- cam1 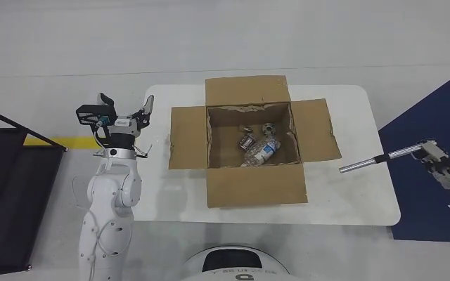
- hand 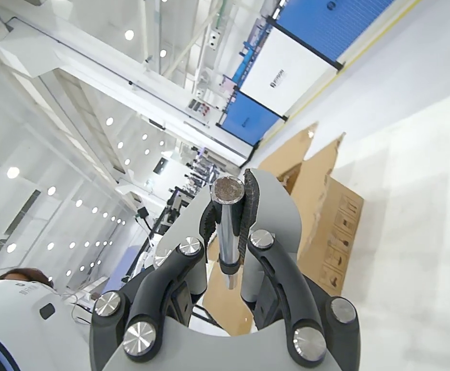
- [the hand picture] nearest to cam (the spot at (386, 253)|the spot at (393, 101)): spot at (386, 253)
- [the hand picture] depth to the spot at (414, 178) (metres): 0.390
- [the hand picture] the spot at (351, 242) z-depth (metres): 0.449
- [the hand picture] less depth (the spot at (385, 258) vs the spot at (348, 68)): spot at (385, 258)
